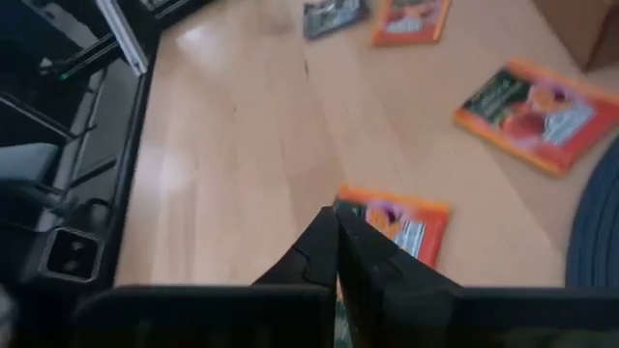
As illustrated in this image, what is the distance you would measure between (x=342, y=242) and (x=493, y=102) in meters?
0.184

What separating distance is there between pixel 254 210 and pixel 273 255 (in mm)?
45

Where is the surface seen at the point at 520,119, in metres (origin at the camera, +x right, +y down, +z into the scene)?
(0.137, -0.034, 0.200)

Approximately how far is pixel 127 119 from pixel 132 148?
0.227 ft

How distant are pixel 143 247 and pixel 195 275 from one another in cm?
7.7

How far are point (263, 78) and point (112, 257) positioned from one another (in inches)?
9.26

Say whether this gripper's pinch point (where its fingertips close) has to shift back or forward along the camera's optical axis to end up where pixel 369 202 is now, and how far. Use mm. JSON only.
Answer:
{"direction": "forward", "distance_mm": 107}

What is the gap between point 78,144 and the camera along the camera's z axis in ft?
7.357

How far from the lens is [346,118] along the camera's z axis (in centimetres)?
26.6

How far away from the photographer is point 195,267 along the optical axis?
25.2 cm

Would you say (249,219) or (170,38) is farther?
(170,38)

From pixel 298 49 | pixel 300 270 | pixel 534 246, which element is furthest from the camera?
pixel 298 49

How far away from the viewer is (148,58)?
0.507 meters

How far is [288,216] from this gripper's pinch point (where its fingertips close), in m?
0.134

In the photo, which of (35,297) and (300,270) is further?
(35,297)

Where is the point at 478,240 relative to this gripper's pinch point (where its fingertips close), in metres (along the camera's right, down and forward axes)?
(0.087, 0.020, 0.069)

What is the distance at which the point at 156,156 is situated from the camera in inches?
14.12

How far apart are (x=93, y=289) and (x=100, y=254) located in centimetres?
3.1

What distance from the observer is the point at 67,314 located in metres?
0.275

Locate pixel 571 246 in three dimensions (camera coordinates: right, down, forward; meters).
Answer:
(0.134, 0.037, 0.158)

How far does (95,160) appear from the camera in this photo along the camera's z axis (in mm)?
1956

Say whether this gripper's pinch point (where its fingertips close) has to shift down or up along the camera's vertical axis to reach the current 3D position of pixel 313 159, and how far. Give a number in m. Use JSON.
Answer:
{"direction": "up", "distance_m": 0.030}

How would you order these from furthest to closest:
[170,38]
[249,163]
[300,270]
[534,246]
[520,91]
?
1. [170,38]
2. [249,163]
3. [520,91]
4. [534,246]
5. [300,270]

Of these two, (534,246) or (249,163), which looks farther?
(249,163)

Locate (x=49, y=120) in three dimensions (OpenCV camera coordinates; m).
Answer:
(-1.887, -0.384, 2.280)

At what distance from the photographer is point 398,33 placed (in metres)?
0.287

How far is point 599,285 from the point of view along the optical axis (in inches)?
5.75
